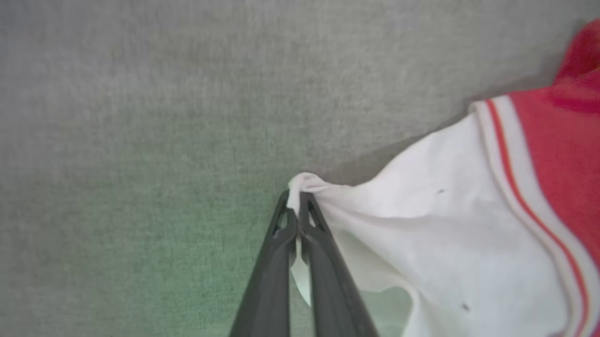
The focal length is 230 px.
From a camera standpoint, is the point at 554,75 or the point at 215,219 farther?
the point at 554,75

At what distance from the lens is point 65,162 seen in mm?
102

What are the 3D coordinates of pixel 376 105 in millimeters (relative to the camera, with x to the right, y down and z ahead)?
(41, -31, 123)

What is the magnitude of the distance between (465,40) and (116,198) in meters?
0.21

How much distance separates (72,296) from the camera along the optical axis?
103 millimetres

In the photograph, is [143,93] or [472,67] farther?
[472,67]

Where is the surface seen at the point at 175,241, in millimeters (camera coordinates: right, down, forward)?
(-59, 38, 109)

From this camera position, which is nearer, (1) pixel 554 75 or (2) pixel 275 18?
(2) pixel 275 18

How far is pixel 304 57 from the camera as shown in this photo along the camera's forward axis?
0.385 ft

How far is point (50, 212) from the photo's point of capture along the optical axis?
0.333 ft

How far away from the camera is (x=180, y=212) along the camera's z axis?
11.0 cm

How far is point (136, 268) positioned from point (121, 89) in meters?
0.09

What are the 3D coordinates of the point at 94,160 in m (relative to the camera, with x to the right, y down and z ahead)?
(-0.094, -0.001, 0.104)

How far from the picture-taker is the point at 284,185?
11.7cm

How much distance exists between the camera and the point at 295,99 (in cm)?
11.7

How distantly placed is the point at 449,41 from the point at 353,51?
0.06m

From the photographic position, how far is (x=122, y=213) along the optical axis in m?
0.11

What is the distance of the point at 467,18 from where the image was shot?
0.436 ft

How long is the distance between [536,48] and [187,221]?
0.770 ft

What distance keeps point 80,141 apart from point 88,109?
0.61 inches

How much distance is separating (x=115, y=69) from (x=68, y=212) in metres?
0.07
